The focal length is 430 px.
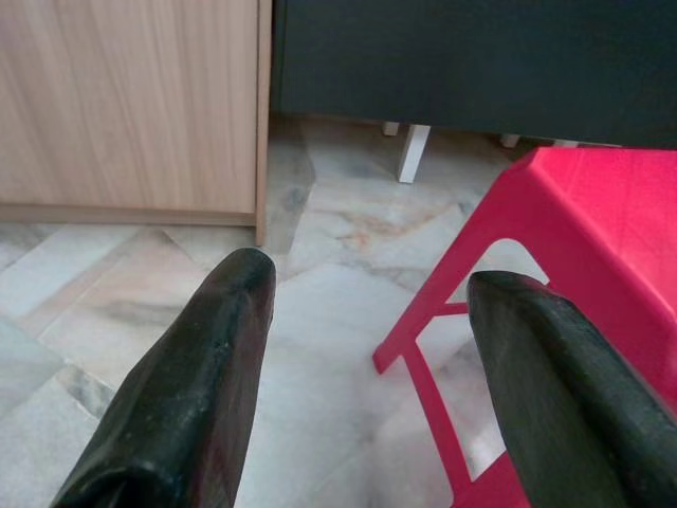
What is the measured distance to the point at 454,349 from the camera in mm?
787

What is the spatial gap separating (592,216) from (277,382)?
1.689 ft

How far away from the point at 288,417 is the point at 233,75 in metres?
0.52

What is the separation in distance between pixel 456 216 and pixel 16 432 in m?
0.95

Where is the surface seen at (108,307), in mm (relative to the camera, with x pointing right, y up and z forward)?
(-401, -92, 736)

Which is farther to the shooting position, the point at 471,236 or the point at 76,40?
the point at 76,40

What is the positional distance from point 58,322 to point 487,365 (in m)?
0.79

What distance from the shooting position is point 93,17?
0.55 metres

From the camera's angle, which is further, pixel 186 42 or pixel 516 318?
pixel 186 42

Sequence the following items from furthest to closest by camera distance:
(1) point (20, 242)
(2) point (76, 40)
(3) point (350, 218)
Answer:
(3) point (350, 218) → (1) point (20, 242) → (2) point (76, 40)

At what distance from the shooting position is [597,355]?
0.211ft

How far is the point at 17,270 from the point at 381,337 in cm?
65.9

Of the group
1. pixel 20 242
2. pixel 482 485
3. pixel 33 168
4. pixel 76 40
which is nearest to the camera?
pixel 482 485

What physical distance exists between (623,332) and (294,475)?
1.537 feet

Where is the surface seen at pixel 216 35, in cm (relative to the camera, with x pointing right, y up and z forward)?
(-17.2, 30.1, 58.7)

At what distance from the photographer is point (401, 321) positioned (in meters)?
0.66

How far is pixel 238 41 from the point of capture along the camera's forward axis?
1.962 ft

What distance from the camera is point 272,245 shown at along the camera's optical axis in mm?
903

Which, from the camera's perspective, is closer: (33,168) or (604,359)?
(604,359)

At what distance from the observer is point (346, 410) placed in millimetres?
678

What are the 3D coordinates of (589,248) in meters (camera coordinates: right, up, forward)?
(0.201, 0.005, 0.346)

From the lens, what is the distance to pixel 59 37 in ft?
1.86

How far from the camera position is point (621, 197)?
0.40 meters
